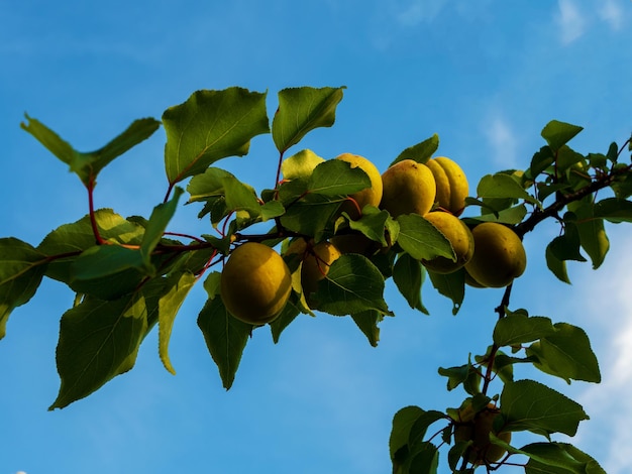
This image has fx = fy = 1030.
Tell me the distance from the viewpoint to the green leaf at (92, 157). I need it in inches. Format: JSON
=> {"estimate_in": 20.9}
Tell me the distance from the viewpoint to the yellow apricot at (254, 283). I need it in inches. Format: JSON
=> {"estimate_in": 23.7}
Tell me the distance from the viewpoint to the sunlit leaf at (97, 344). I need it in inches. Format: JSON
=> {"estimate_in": 24.7}
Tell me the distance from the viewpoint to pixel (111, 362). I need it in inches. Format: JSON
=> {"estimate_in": 24.8}
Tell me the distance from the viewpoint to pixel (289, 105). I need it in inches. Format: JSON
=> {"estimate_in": 25.7}
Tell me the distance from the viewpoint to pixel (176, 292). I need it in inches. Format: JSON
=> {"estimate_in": 24.5}
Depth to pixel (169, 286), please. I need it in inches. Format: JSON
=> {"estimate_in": 24.7}
